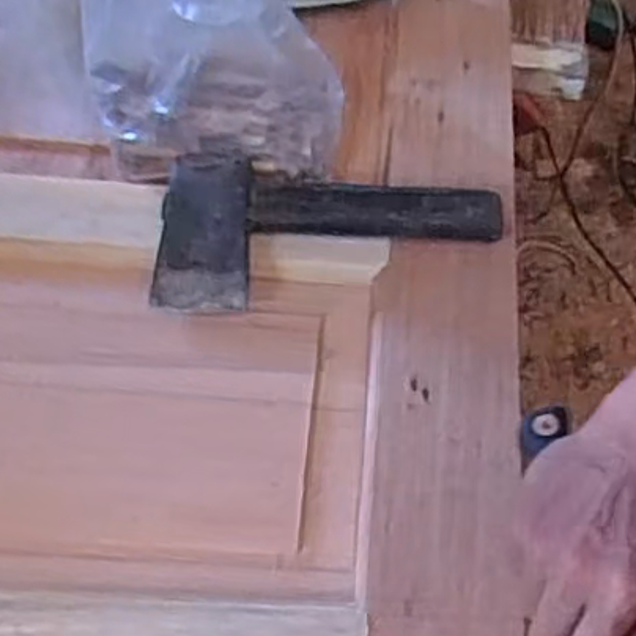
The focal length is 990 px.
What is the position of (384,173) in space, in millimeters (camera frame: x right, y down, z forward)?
(53, -112, 770)

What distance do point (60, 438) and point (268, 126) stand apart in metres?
0.27

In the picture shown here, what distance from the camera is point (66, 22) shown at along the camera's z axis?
2.826 feet

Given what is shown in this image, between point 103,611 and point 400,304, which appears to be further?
point 400,304

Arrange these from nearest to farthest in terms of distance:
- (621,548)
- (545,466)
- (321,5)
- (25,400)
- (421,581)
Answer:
(621,548)
(545,466)
(421,581)
(25,400)
(321,5)

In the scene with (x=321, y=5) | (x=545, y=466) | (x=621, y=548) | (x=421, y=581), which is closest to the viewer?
(x=621, y=548)

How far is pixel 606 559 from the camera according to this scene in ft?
1.48

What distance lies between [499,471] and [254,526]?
0.527 feet

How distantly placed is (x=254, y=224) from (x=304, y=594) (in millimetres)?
264

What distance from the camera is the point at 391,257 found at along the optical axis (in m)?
0.73

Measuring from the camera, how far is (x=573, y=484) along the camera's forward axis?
0.49m

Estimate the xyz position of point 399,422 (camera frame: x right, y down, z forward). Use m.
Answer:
(0.055, 0.070, 0.659)

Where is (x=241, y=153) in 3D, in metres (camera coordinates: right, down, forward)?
(-0.054, -0.121, 0.743)

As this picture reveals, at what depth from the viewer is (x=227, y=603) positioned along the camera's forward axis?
0.60 metres

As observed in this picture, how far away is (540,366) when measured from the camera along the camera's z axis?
1.66m

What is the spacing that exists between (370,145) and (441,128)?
62mm

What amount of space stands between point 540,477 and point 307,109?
379 mm

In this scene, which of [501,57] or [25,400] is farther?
[501,57]

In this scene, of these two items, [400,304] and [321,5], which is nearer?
[400,304]

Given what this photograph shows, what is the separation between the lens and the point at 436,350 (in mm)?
689

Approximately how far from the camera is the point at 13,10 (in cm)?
89.1

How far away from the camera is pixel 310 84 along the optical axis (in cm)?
76.5

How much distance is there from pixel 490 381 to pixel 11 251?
0.36 m
